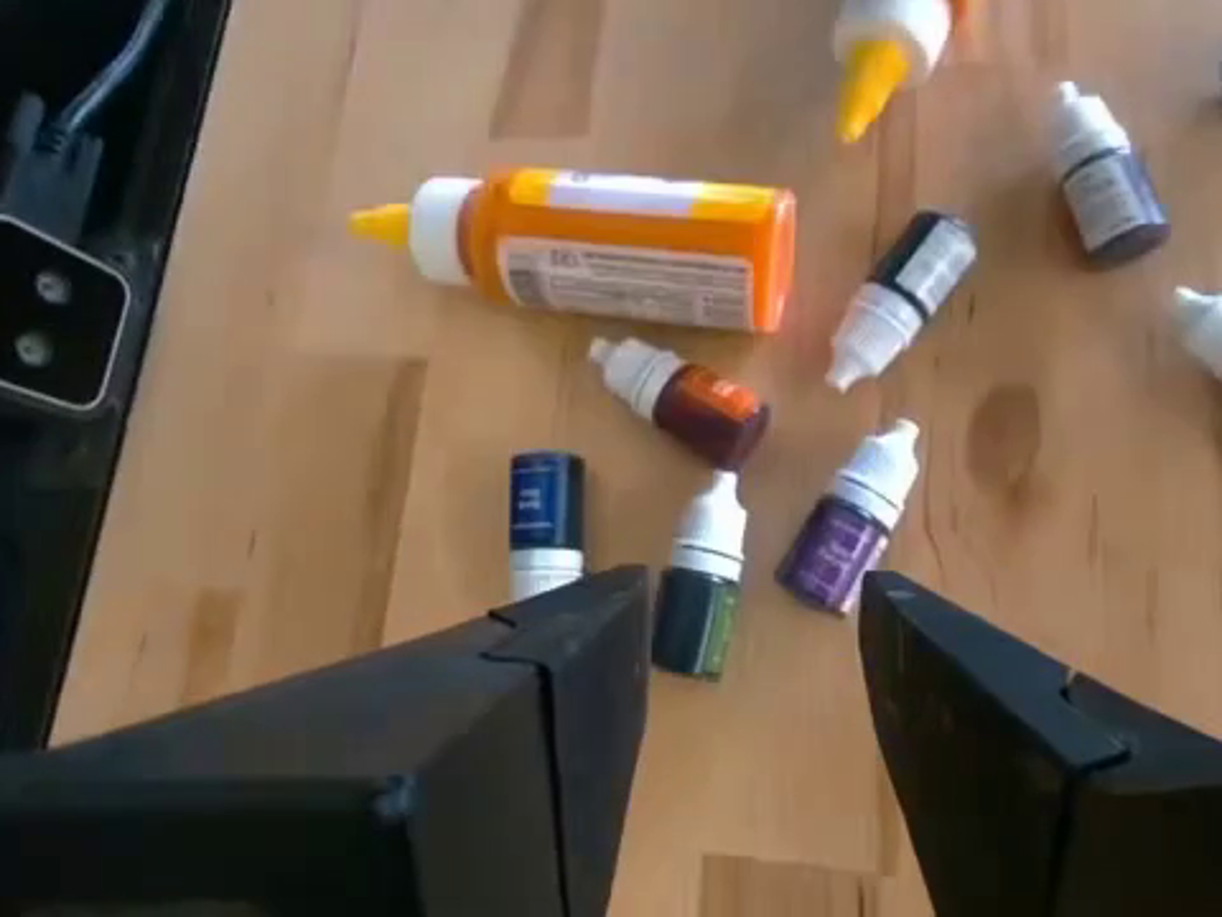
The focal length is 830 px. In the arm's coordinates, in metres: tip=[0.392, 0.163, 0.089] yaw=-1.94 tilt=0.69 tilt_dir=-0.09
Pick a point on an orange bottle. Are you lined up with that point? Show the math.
Orange bottle: at (596, 243)
Going straight down, the gripper lands at: (818, 655)
Gap right in the picture ~ -0.045 m
Gap up in the picture ~ 0.094 m
Picture right, in the arm's axes = (cos(yaw), sin(yaw)) = (cos(-1.94), sin(-1.94)) = (-0.361, -0.933)
Picture up, in the arm's axes = (-sin(yaw), cos(yaw)) = (0.933, -0.361)
Move = gap right * picture right + gap up * picture up = -0.045 * (-0.361, -0.933) + 0.094 * (0.933, -0.361) = (0.104, 0.008) m
Target = tip + move = (0.392, 0.163) + (0.104, 0.008) = (0.496, 0.171) m
Distance to move = sqrt(0.104**2 + 0.008**2) = 0.104 m
Lined up (within 0.02 m)? 0.104 >= 0.02, so no
